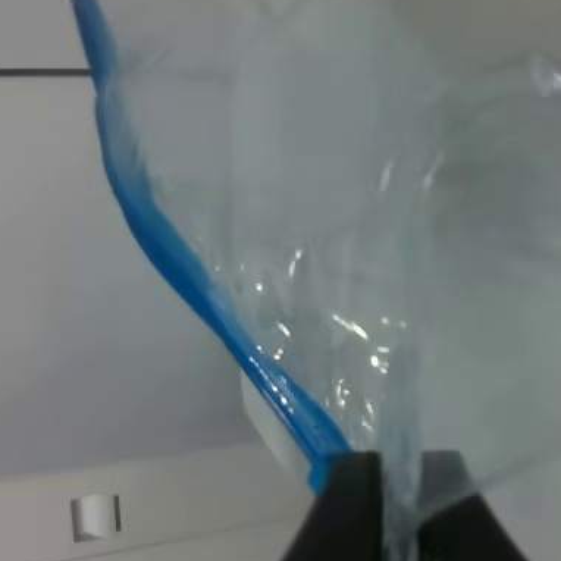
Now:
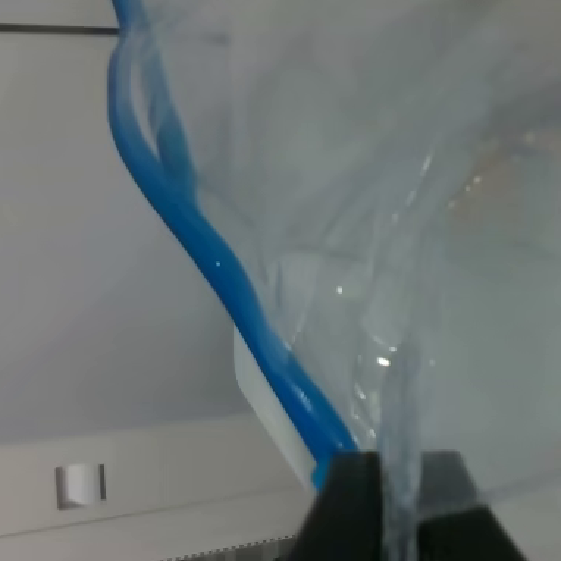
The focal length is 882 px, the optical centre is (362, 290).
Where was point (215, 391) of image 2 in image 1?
[224, 420]
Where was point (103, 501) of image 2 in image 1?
[119, 532]
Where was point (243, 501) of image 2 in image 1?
[256, 529]
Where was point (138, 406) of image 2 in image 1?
[150, 437]
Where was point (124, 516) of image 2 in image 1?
[139, 547]
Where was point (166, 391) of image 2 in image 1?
[177, 421]
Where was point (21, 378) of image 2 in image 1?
[34, 413]
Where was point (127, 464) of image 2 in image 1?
[140, 496]
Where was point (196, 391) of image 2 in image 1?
[206, 420]
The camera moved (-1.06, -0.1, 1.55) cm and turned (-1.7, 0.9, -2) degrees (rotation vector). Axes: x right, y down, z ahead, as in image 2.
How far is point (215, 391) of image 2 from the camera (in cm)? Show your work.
Same point in image 1: (224, 420)
Lens distortion: small
Without the rotation = (224, 420) rotated by (1.7, -0.9, 2) degrees = (206, 389)
Shift in x = 206 - 215 = -9 px, too small to triangulate
Estimated depth ≈ 88.5 cm
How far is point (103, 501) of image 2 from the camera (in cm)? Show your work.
Same point in image 1: (119, 532)
Lens distortion: small
Without the rotation = (119, 532) rotated by (1.7, -0.9, 2) degrees = (98, 496)
Shift in x = 98 - 103 = -5 px, too small to triangulate
Estimated depth ≈ 89.7 cm
